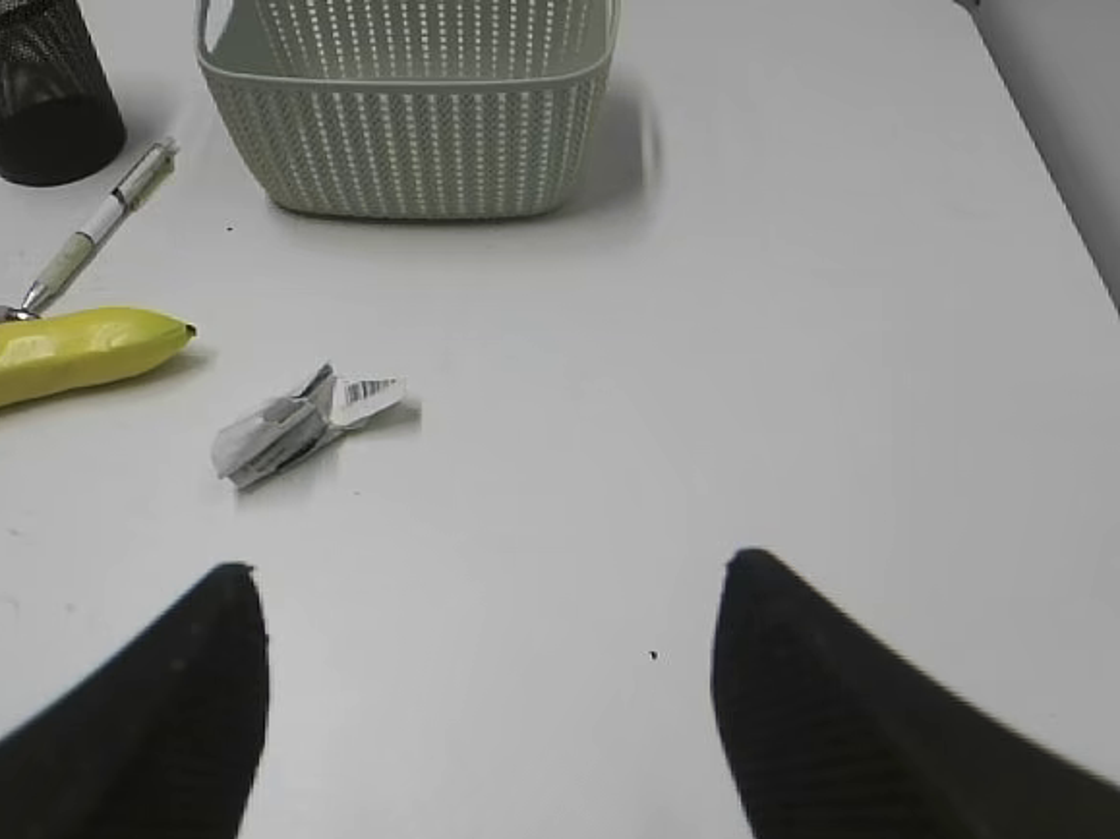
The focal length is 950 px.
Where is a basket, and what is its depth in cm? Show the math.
Pixel: (405, 115)
Endpoints: (219, 111), (598, 111)
Span in pixels = 598 - 219 = 379 px
Physical span ≈ 18.6 cm
Depth = focal length * physical span / span in pixels = 950 * 18.6 / 379 = 46.6 cm
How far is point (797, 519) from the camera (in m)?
0.39
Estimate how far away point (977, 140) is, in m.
0.54
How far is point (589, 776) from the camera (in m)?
0.33
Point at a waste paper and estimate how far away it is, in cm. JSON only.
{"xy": [287, 432], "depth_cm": 39.8}
